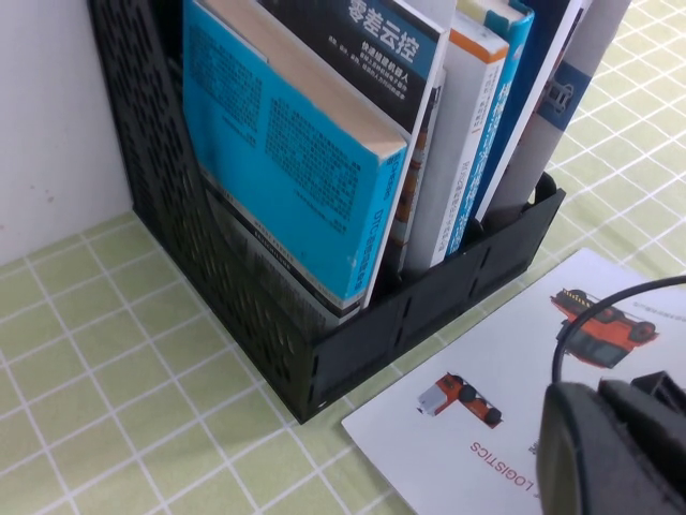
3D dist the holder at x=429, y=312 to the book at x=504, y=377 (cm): 8.7
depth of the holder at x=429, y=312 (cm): 50.2
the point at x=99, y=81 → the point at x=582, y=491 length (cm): 50.7
